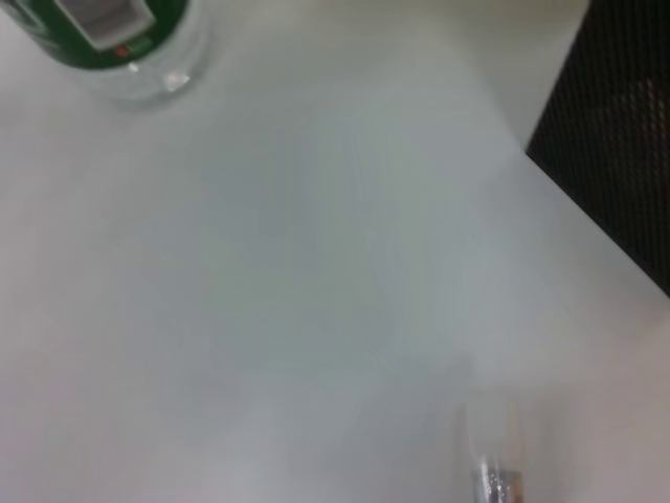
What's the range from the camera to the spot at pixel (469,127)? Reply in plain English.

In this image, the depth of the spot at pixel (469,127) is roughly 22.4 cm.

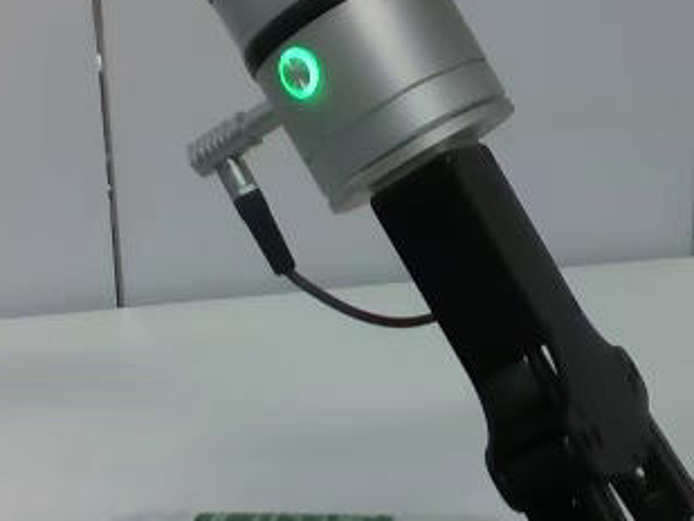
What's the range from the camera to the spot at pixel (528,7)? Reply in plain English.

In this image, the depth of the spot at pixel (528,7) is roughly 87.9 cm.

